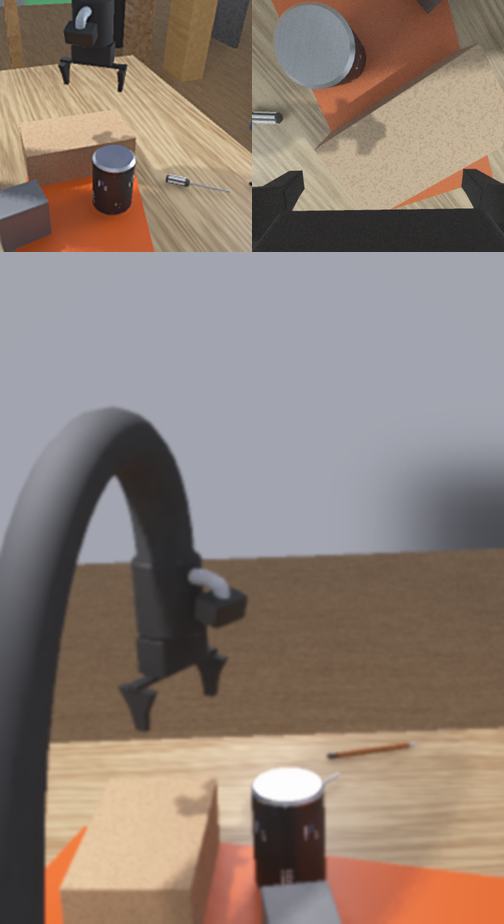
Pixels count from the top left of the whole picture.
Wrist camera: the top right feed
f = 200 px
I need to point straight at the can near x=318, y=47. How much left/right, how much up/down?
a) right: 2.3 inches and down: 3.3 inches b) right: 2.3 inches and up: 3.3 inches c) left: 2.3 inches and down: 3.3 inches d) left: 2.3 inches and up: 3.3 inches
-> d
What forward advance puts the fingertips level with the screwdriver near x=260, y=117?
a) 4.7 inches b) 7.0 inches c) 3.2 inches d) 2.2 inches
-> b
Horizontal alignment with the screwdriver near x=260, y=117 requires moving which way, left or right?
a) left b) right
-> a
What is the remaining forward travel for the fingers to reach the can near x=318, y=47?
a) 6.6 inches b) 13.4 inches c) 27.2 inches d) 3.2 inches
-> d
